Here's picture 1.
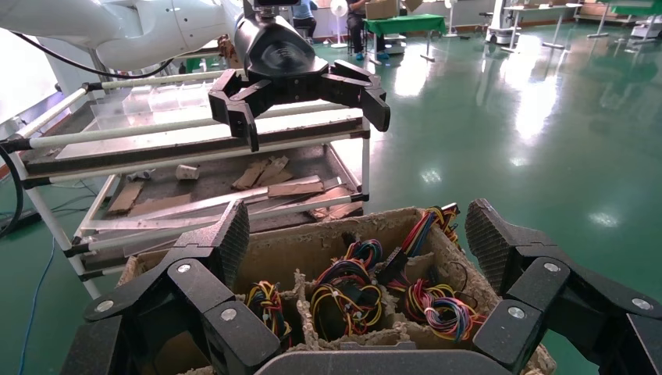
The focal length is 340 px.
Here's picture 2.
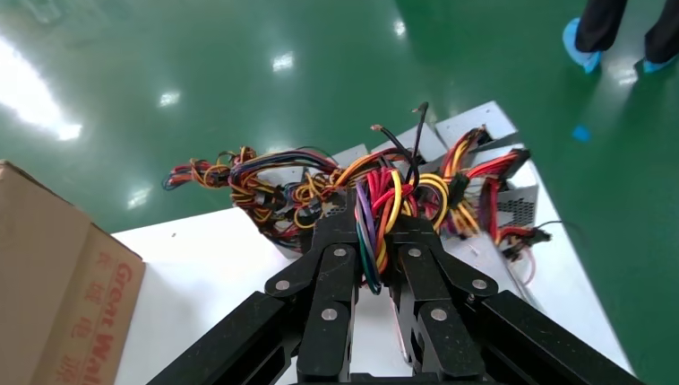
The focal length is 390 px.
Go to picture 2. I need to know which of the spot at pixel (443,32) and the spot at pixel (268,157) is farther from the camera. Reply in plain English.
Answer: the spot at pixel (443,32)
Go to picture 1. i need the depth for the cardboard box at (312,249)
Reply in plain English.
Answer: Somewhere near 0.48 meters.
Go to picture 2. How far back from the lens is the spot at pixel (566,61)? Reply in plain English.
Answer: It's about 1.56 meters away.
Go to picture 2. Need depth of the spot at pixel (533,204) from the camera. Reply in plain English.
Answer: It's roughly 0.46 meters from the lens.
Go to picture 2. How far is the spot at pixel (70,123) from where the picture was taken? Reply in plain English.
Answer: The camera is 2.25 meters from the spot at pixel (70,123).
